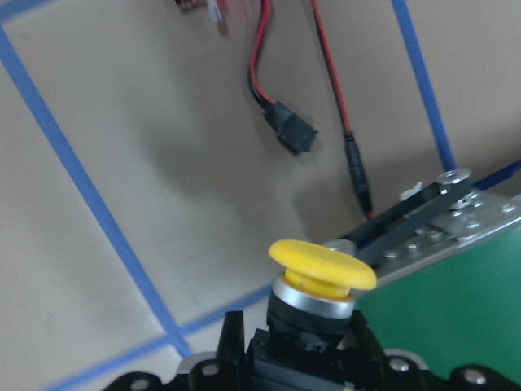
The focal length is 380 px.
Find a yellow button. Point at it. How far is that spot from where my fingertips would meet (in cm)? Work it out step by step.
Where the fingertips would meet: at (292, 332), depth ≈ 16.0 cm
Yellow button: at (322, 272), depth ≈ 12.7 cm
Forward = object depth − fingertip depth = 12.7 − 16.0 = -3.3 cm
Right of the fingertips ≈ 0.8 cm
Down from the fingertips ≈ -3.2 cm
Total distance = √(forward² + right² + down²) = √((-3.3)² + 0.8² + (-3.2)²) = 4.7 cm
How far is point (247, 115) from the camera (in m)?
0.254
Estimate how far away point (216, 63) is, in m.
0.244
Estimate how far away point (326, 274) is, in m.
0.127
